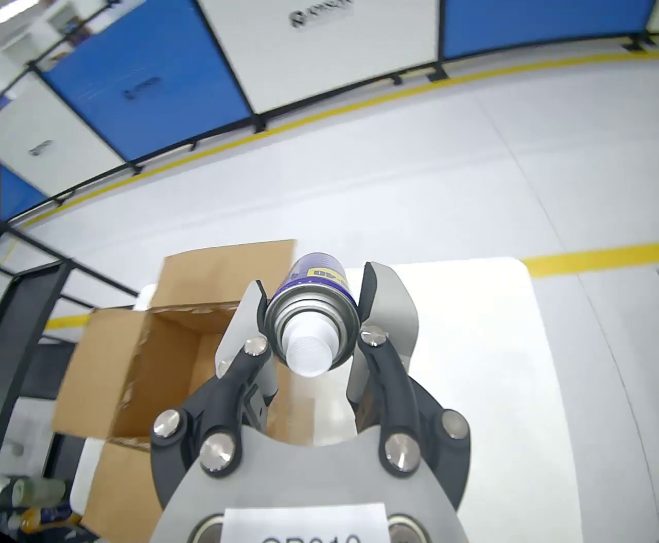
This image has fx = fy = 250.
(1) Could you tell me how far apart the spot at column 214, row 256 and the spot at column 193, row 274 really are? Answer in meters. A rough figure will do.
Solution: 0.05 meters
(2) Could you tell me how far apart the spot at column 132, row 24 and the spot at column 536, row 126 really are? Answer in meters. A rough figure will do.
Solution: 2.71 meters
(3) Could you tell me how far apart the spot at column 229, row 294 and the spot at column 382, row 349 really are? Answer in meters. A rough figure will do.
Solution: 0.38 meters
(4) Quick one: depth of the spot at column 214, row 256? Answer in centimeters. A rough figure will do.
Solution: 46 centimeters
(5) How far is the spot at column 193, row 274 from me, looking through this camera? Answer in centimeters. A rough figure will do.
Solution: 46 centimeters
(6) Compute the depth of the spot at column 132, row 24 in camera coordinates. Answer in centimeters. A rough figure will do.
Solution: 157 centimeters
